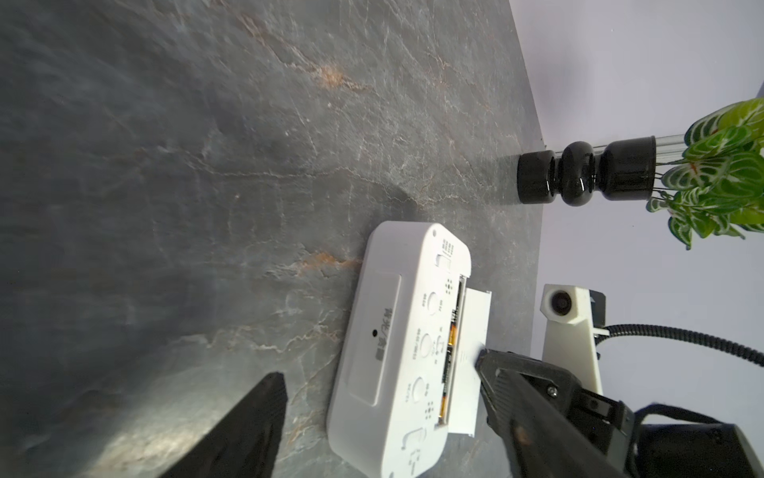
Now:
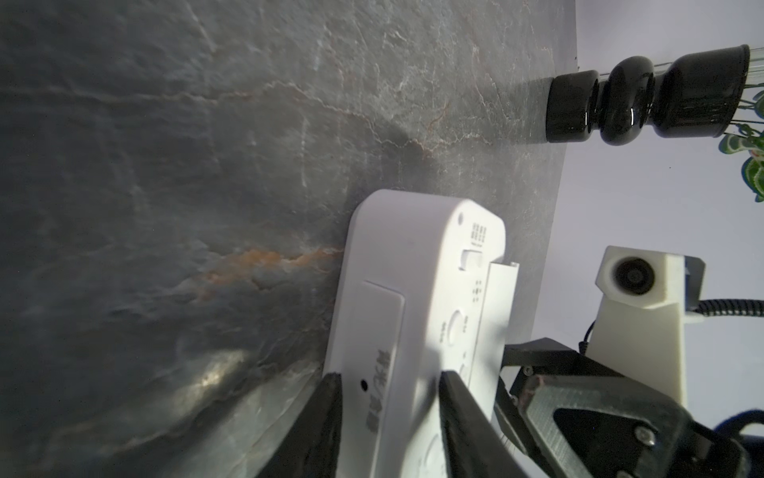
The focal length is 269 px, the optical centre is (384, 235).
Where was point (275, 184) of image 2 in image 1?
[335, 218]
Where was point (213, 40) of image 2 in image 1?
[317, 150]
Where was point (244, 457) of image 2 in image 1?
[306, 384]
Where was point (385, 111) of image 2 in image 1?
[393, 180]
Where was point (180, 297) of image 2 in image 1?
[291, 271]
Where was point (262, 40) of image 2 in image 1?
[335, 148]
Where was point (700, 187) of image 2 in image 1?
[659, 242]
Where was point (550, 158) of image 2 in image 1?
[525, 217]
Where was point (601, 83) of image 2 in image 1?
[556, 159]
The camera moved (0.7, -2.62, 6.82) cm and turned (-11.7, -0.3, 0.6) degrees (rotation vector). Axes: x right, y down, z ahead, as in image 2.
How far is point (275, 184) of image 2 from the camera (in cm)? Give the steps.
In image 1: (335, 218)
Lens distortion: small
With the camera's turn undone = (335, 218) rotated by (11.7, 0.3, -0.6) degrees = (334, 162)
Parallax in x = 334 - 275 = 59 px
Pixels from centre = 334 - 384 = -50 px
Depth = (focal length * move right - pixels from centre * move ahead) / parallax = (269 * 0.7 - (-50) * 6.82) / 59 = (188.3 - (-341)) / 59 = 529.3 / 59 = 9.0 cm
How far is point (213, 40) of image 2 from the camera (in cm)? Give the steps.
In image 1: (317, 150)
Lens distortion: small, but non-square pixels can throw off triangulation
Depth ≈ 6.9 cm
